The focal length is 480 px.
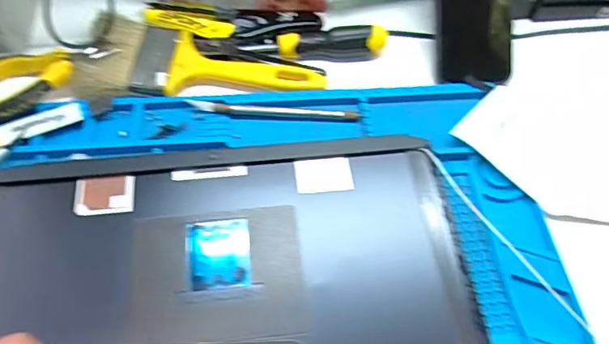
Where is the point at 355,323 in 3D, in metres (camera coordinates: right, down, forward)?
(0.036, 0.105, 0.331)

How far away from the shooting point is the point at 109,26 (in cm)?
44.1

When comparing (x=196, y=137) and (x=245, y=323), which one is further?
(x=196, y=137)

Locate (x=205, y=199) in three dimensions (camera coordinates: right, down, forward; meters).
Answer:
(-0.078, 0.021, 0.372)

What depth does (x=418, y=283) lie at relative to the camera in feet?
1.141

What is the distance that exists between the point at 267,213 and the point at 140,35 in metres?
0.218

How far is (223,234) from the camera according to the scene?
358mm

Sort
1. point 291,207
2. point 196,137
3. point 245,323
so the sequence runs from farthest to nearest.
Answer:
point 196,137 > point 291,207 > point 245,323

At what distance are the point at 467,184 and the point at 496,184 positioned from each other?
0.078 ft

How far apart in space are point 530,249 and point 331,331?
0.172 meters

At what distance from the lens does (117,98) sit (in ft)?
1.378

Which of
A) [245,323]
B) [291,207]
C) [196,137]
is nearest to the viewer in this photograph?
[245,323]

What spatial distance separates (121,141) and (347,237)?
208 mm

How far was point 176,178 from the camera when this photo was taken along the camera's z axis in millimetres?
379

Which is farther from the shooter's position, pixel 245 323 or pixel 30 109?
pixel 30 109

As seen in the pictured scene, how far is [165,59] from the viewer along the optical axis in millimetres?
435

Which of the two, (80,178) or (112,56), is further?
(112,56)

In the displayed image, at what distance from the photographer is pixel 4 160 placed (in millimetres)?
380

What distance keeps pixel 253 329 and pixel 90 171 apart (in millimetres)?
186

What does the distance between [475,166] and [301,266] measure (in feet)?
0.579

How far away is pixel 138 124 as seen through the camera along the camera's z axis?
16.30 inches

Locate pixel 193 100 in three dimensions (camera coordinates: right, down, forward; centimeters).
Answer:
(-9.9, -6.4, 42.7)

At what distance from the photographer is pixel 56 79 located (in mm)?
415
